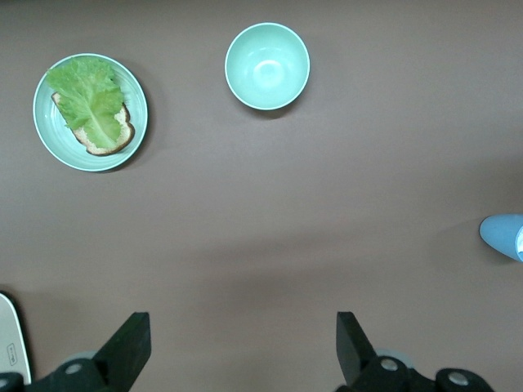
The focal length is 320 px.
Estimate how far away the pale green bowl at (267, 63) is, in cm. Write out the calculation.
Actual span ≈ 13.1 cm
Opposite edges: (267, 22), (267, 109)
Apparent span = 109 - 22 = 87 px
Distance = focal length × actual span / apparent span = 320 × 13.1 / 87 = 48.2 cm
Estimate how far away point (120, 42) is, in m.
0.547
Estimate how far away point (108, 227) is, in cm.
57.9
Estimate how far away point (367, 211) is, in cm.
56.6
